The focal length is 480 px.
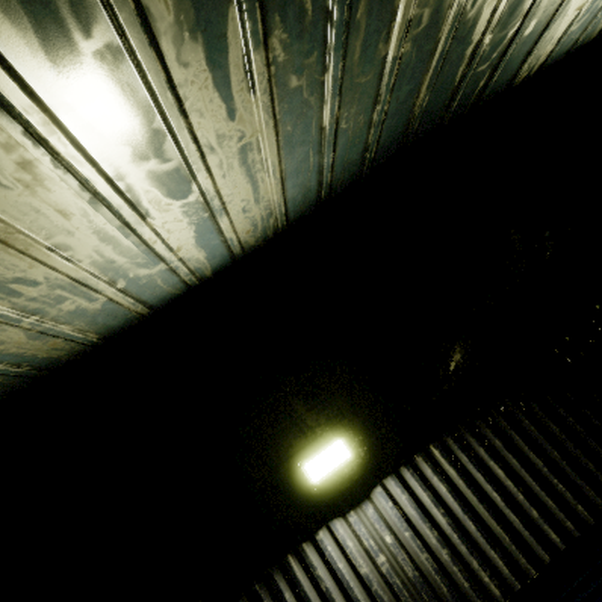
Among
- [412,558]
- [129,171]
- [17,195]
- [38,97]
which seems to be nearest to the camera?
[38,97]

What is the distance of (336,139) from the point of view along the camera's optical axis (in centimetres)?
371

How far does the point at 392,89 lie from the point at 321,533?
12.0 feet

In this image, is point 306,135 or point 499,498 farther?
point 499,498

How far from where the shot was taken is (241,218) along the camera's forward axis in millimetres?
3961

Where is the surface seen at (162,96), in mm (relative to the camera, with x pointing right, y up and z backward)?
(-587, 899, -2321)

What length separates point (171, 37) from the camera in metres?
2.07

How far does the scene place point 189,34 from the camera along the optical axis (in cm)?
210

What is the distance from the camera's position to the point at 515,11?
11.6ft

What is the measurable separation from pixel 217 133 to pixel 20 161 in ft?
3.17

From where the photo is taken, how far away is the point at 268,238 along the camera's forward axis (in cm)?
471

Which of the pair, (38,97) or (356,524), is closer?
(38,97)

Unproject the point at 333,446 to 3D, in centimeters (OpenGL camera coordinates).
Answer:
(32, -135, -436)

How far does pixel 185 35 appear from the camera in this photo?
209 cm

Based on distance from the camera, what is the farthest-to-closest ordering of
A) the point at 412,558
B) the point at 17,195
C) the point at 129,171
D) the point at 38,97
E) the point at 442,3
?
the point at 412,558, the point at 442,3, the point at 129,171, the point at 17,195, the point at 38,97

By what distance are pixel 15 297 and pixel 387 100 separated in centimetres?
277

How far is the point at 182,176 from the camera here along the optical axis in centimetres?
297

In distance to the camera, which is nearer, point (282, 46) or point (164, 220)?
point (282, 46)

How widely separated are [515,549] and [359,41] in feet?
12.9

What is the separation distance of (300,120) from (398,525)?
3330mm

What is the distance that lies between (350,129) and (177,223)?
1433 millimetres

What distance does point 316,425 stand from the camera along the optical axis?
4676 millimetres

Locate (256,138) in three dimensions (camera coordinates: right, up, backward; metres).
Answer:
(-0.24, 0.97, -3.06)
